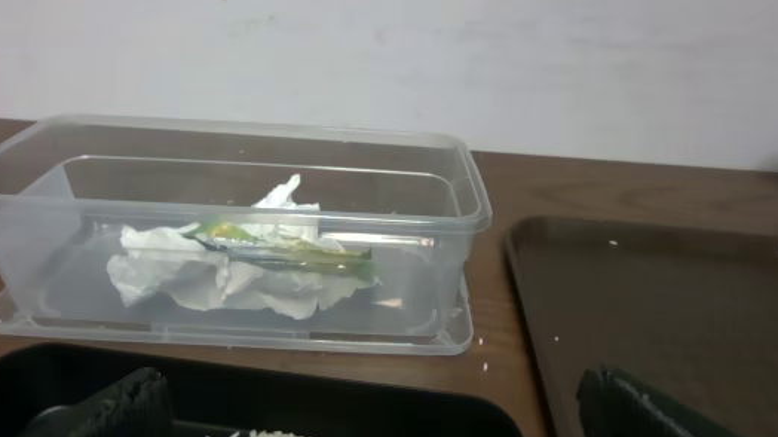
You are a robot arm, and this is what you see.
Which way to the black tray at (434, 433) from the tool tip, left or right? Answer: right
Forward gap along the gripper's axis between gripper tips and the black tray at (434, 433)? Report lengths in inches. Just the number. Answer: 4.2
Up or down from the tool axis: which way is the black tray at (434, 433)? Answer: down
